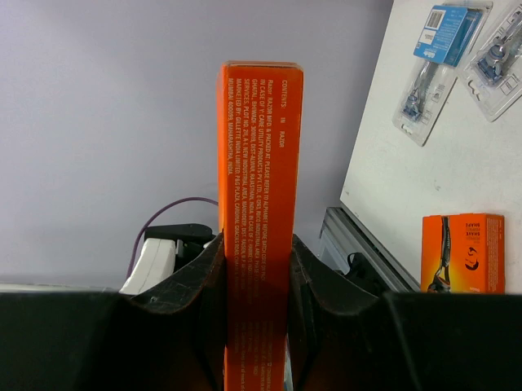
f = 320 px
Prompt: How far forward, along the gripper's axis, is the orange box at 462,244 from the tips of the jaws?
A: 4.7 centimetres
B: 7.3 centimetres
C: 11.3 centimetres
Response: C

